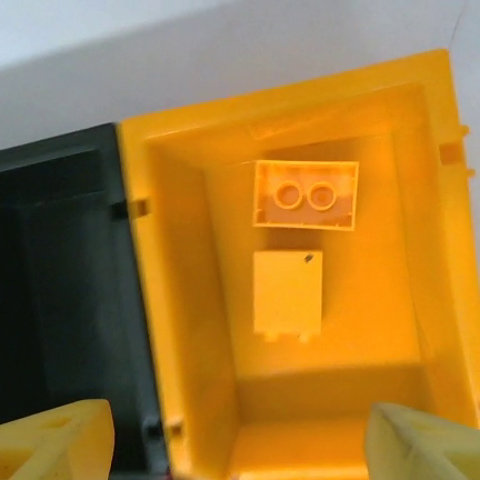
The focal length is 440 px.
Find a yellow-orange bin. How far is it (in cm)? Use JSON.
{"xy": [367, 308], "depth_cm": 22.5}
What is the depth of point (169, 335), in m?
0.17
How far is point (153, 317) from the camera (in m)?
0.17
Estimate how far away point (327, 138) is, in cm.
20.8
